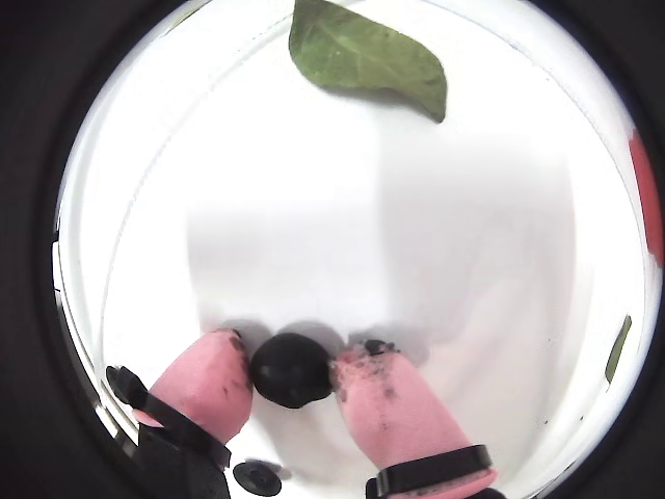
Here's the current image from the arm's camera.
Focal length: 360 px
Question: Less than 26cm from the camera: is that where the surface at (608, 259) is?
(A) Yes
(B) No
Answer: (A)

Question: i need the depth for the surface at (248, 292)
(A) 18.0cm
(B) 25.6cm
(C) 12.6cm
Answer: (C)

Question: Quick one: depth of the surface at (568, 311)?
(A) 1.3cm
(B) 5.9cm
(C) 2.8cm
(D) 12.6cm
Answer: (D)

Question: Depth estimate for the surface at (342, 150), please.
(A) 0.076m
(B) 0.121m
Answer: (B)

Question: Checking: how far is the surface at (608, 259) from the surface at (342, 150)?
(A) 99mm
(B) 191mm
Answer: (A)

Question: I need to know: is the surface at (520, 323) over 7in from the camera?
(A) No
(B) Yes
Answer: (A)

